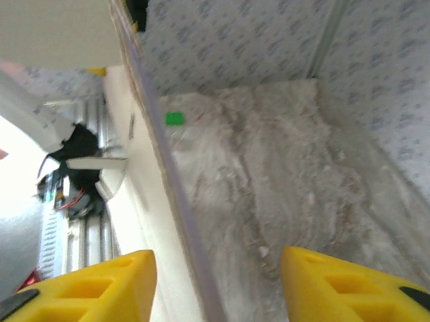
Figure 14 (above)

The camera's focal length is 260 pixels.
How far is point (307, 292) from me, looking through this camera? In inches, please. approximately 2.7 inches
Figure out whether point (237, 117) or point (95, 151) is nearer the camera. point (95, 151)
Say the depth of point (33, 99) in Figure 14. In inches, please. approximately 17.0 inches
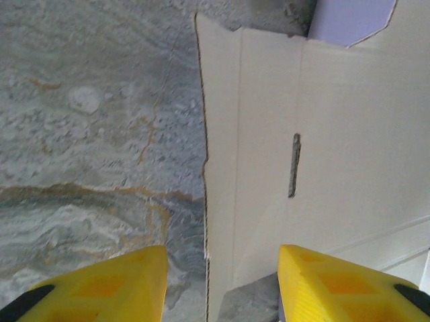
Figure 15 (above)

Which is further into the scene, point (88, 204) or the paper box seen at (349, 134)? the paper box seen at (349, 134)
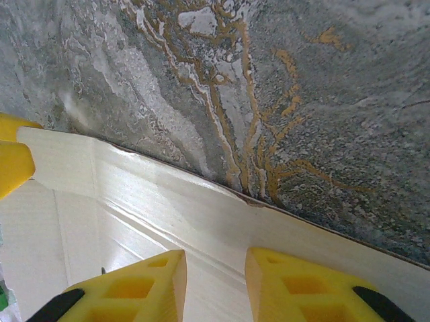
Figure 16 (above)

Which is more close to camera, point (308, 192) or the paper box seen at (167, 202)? point (308, 192)
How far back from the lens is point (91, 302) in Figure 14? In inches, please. approximately 2.4 inches
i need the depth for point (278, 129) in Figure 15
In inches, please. approximately 5.8 inches
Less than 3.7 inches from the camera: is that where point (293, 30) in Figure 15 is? no
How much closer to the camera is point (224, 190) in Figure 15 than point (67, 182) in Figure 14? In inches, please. 17.8 inches
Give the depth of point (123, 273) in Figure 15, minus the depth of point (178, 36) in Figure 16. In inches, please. -0.9 inches
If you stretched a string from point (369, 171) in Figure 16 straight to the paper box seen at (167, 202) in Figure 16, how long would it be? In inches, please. approximately 3.1 inches
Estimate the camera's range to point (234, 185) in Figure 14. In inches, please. approximately 24.5 inches
